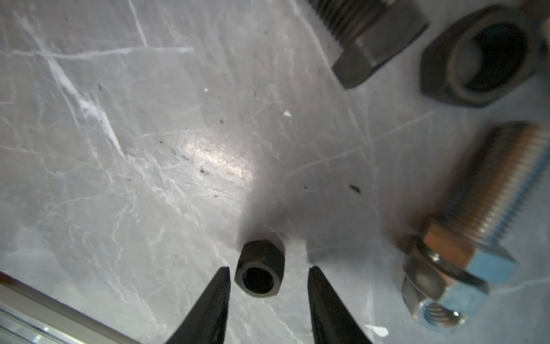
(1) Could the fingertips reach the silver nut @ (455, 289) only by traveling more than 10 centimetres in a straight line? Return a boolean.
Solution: false
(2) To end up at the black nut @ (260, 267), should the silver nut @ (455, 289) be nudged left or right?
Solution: left
